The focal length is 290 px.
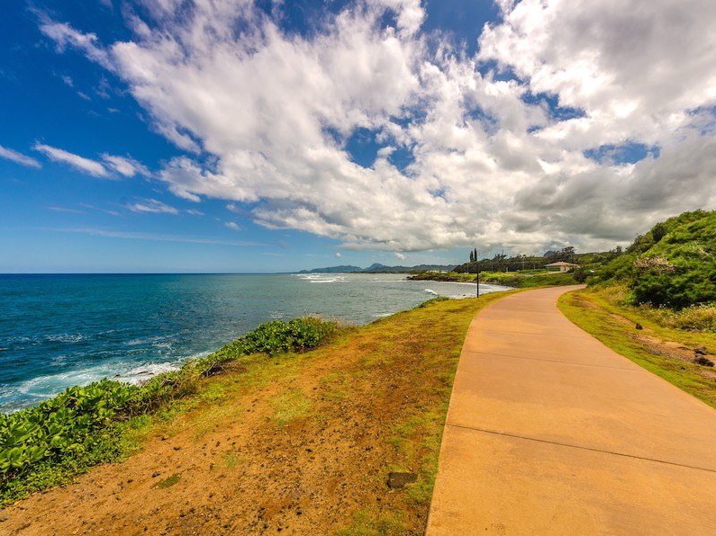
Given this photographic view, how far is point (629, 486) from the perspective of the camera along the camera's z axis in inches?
107

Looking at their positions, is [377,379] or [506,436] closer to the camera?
[506,436]

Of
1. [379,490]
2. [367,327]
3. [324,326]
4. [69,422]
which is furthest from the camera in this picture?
[367,327]

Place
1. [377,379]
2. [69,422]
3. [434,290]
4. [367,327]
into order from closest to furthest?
[69,422] < [377,379] < [367,327] < [434,290]

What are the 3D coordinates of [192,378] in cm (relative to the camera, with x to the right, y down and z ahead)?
(-368, 252, 672)

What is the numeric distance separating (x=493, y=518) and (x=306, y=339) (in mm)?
7993

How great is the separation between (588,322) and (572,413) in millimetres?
9364

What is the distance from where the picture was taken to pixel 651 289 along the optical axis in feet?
42.2

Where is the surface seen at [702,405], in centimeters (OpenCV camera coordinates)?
(542, 217, 417)

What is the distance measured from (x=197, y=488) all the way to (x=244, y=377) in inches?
156

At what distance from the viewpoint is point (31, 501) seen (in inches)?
135

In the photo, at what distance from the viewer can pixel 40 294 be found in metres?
49.4

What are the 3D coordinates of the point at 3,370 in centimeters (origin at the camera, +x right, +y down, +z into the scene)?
(-1455, 432, 1284)

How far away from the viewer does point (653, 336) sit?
869 cm

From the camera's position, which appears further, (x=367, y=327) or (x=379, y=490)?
(x=367, y=327)

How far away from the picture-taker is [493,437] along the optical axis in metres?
3.63

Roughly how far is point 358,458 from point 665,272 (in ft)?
56.0

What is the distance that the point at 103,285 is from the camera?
7740 centimetres

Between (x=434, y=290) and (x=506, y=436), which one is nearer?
(x=506, y=436)

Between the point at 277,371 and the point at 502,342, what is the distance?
6.34m

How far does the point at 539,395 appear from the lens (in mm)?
4745

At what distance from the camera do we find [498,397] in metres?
4.74

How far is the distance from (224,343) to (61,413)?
11.6m
